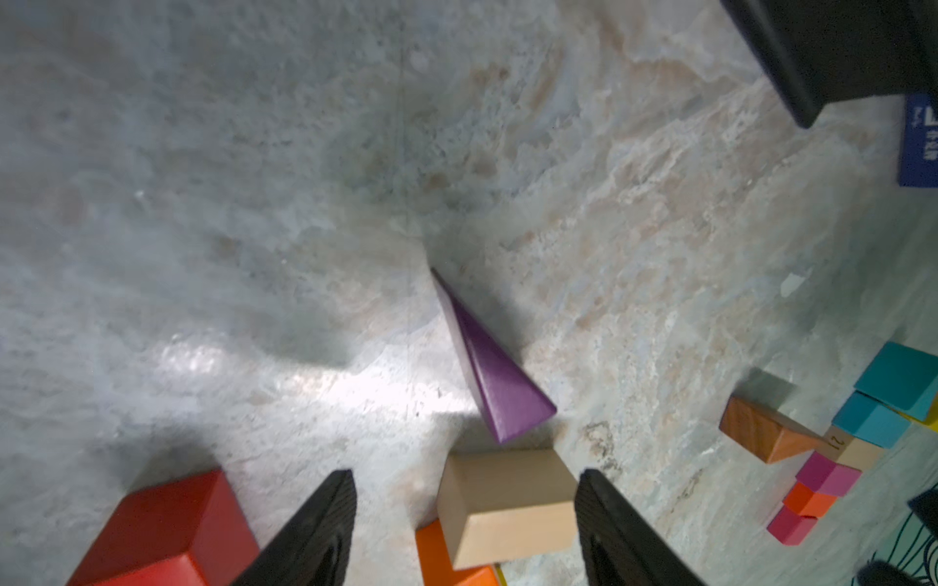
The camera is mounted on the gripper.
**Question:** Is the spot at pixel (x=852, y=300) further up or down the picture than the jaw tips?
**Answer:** up

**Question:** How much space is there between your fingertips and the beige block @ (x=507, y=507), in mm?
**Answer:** 48

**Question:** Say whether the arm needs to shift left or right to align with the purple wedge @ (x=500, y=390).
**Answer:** right

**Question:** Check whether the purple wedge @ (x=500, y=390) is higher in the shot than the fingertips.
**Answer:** yes

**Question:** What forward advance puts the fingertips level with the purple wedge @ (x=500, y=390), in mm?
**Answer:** 21

